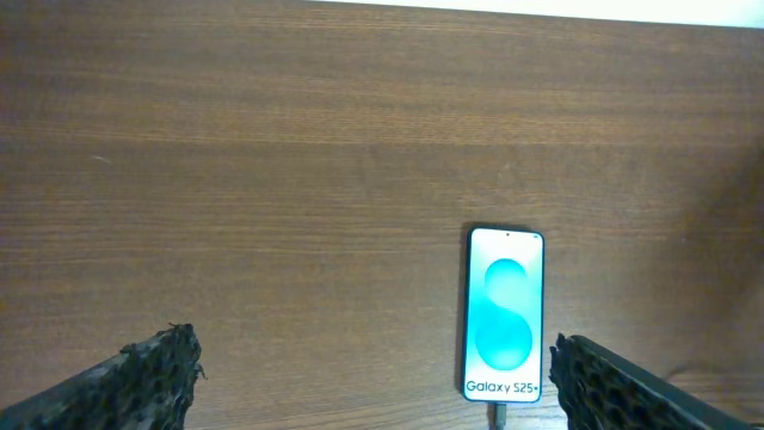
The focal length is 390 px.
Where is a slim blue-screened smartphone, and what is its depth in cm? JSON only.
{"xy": [505, 251], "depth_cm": 37.1}
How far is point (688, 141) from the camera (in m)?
0.430
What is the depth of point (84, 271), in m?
0.327
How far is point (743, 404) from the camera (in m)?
0.393
